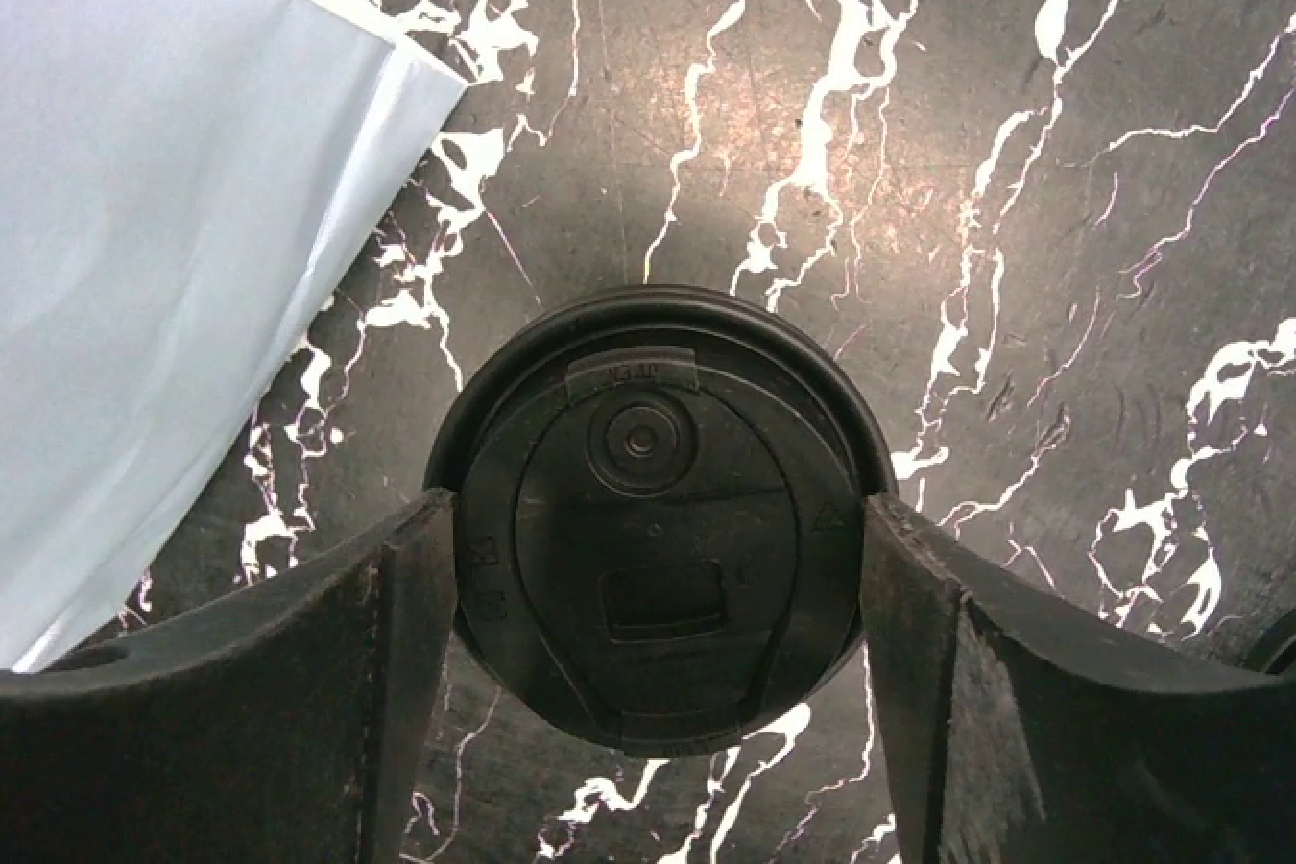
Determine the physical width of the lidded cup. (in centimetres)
8.2
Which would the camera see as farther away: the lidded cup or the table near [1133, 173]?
table
